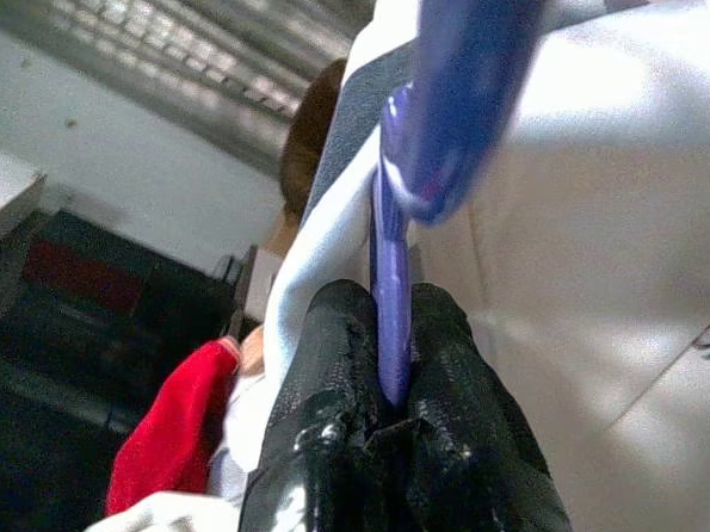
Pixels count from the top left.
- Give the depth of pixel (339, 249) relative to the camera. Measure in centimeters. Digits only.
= 9.2
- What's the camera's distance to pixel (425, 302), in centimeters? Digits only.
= 8.7
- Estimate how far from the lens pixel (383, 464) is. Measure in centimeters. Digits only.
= 6.1
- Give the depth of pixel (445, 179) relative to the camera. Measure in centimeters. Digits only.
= 7.0
